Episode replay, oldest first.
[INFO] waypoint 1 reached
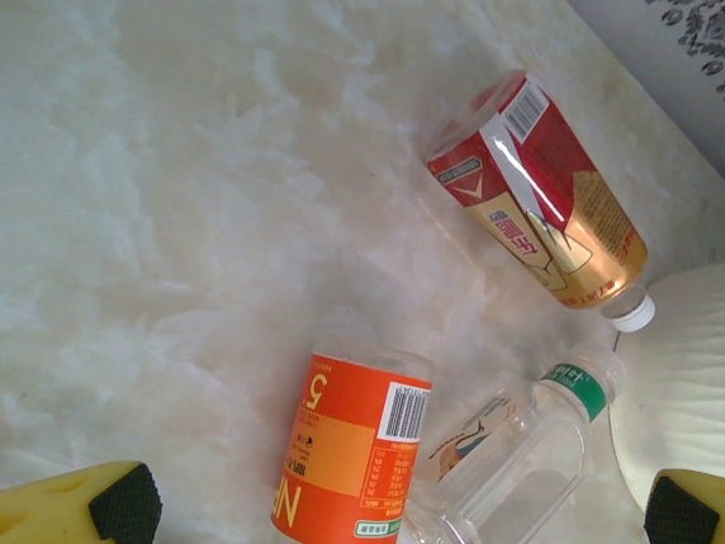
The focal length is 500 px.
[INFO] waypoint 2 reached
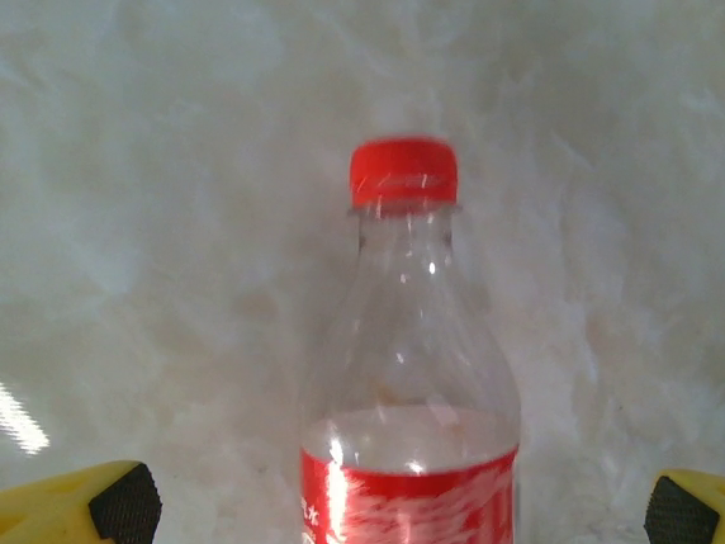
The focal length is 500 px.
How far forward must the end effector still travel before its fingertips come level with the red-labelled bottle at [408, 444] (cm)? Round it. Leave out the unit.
3
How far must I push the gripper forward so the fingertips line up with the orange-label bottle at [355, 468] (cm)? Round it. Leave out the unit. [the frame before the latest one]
8
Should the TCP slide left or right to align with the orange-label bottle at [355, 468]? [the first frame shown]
left
